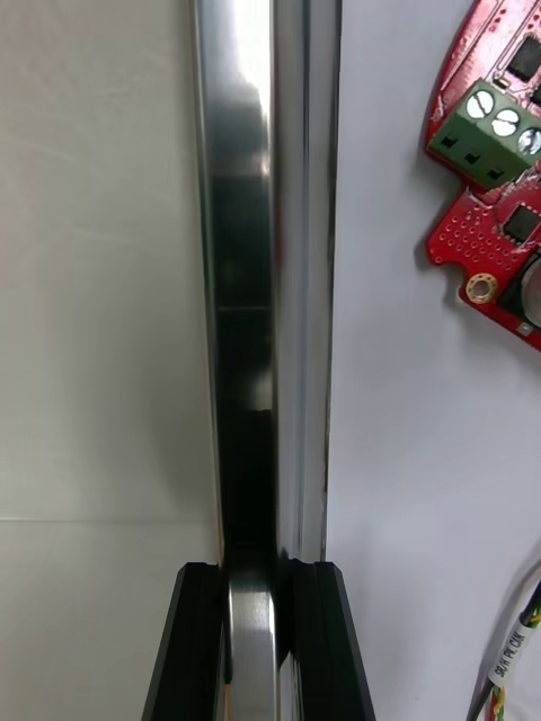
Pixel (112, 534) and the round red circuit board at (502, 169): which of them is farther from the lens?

Pixel (112, 534)

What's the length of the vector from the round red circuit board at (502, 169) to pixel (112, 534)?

12.7 cm

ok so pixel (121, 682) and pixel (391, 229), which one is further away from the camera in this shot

Pixel (121, 682)

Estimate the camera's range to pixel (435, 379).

10.5 cm

